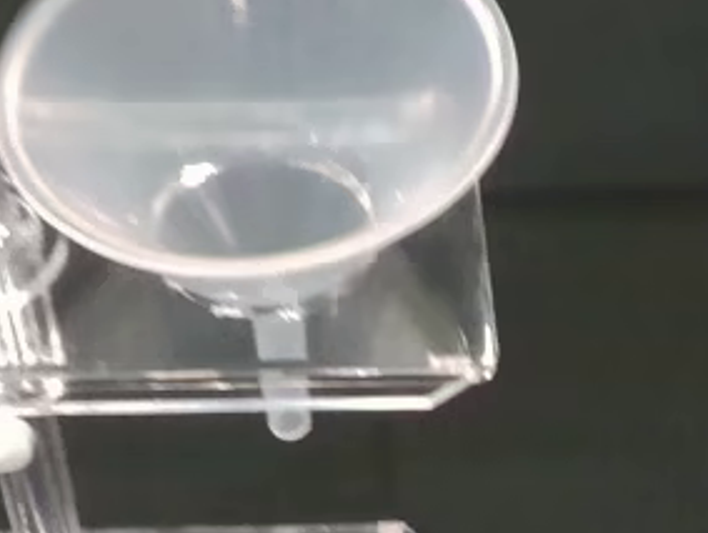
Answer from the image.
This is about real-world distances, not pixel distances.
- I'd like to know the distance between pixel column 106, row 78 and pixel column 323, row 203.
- approximately 4.8cm
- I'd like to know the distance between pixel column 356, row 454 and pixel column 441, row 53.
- approximately 22.4cm
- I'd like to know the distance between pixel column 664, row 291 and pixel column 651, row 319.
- approximately 1.4cm
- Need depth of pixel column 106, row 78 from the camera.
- approximately 28.8cm
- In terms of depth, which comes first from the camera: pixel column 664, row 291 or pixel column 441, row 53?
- pixel column 441, row 53
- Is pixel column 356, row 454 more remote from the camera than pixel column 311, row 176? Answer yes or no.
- yes
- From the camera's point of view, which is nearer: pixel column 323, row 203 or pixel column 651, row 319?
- pixel column 323, row 203
